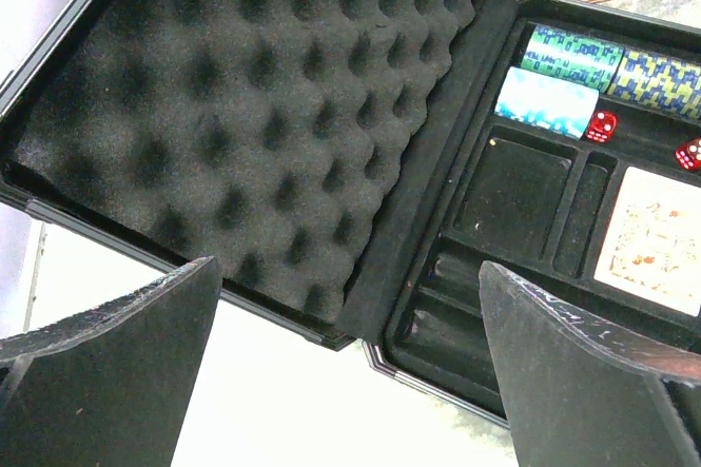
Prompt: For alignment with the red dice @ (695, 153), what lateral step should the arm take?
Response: 24.3 centimeters right

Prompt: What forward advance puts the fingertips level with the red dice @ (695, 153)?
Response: 16.4 centimeters

